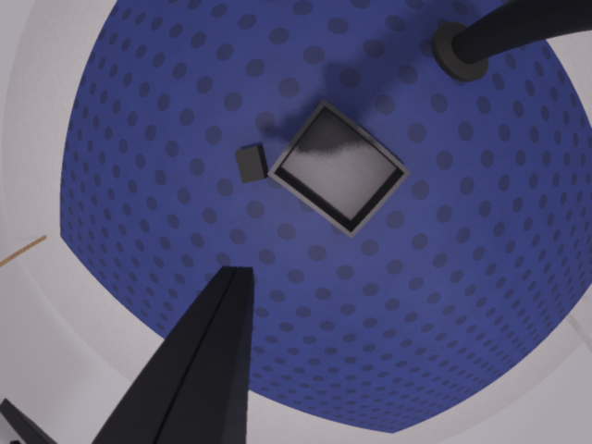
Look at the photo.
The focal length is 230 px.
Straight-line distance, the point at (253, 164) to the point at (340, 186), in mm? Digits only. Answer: 117
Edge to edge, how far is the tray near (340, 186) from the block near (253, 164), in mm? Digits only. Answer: 9
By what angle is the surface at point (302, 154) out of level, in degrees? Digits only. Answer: 0
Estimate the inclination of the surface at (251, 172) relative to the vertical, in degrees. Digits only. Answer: 90
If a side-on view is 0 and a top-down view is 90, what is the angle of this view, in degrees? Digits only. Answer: 67
